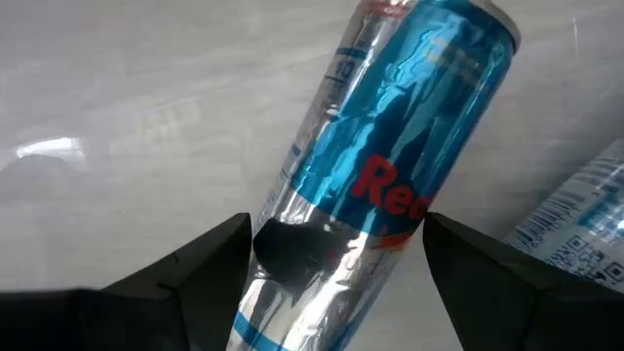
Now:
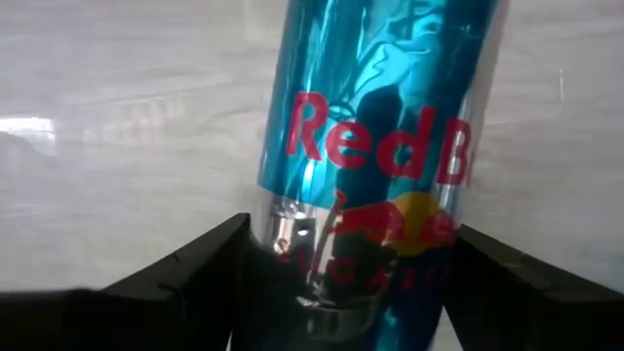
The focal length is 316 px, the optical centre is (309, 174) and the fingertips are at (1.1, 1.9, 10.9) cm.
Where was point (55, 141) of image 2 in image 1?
[84, 158]
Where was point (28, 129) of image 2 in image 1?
[58, 149]
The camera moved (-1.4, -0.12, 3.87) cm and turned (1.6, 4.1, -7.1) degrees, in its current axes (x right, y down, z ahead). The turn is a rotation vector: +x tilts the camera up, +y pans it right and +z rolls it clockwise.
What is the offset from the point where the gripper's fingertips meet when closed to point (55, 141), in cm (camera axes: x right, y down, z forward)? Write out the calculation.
In image 1: (84, 158)
Lens distortion: small
Without the rotation = (84, 158) rotated by (-1.6, -4.1, 7.1) degrees = (52, 136)
Parallax in y = 136 - 141 = -5 px, too small to triangulate
Depth: about 12.8 cm
Right of the camera: about -10.5 cm
Down from the camera: about -1.3 cm
Offset = (right, down, depth) - fingertips = (-10.5, -1.3, 12.8) - (1.1, 1.9, 10.9) = (-11.6, -3.2, 1.9) cm
Between the fingers? no
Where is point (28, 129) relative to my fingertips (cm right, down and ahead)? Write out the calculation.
In image 1: (58, 149)
Lens distortion: small
Without the rotation = (58, 149) rotated by (-1.6, -4.1, 7.1) degrees = (25, 122)
Parallax in y = 122 - 129 = -7 px, too small to triangulate
Depth: about 12.9 cm
Right of the camera = (x - centre x) * depth / focal length = (28 - 309) * 12.9 / 316 = -11.5 cm
Down from the camera = (y - centre y) * depth / focal length = (129 - 174) * 12.9 / 316 = -1.8 cm
Offset = (right, down, depth) - fingertips = (-11.5, -1.8, 12.9) - (1.1, 1.9, 10.9) = (-12.6, -3.7, 2.0) cm
Between the fingers? no
